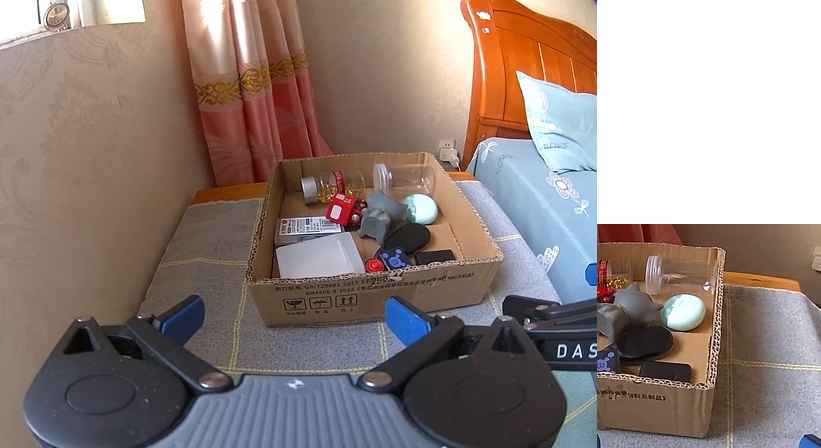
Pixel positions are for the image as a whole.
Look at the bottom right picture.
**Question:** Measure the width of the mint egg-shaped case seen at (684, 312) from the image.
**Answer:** Approx. 5.0 centimetres

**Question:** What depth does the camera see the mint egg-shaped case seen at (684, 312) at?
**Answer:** Approx. 35.0 centimetres

